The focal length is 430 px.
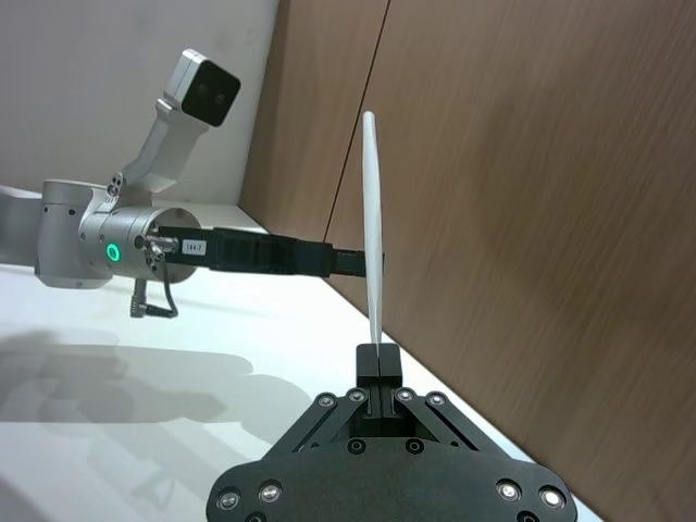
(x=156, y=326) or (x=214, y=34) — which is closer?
(x=156, y=326)

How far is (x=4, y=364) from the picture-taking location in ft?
1.303

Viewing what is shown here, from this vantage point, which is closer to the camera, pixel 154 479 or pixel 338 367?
pixel 154 479

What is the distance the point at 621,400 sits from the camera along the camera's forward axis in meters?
0.409

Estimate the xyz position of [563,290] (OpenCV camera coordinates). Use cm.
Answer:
(22.5, 3.2, 44.8)

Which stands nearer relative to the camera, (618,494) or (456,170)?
(618,494)

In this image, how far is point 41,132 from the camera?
761mm

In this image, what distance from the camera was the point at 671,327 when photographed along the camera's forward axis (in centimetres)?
37.6

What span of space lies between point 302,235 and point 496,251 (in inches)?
16.59

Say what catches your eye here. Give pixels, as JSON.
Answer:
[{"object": "straw", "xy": [370, 218]}]

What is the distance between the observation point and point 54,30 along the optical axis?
69.9cm

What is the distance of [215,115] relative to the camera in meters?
0.320

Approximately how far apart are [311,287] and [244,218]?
0.351 meters

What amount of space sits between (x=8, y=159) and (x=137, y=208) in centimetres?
64.2

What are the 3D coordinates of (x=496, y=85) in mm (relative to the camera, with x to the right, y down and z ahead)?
(172, -206, 498)

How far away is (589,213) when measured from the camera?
1.396 feet

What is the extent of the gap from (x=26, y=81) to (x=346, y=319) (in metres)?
0.669

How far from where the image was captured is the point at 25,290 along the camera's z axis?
51.2 cm
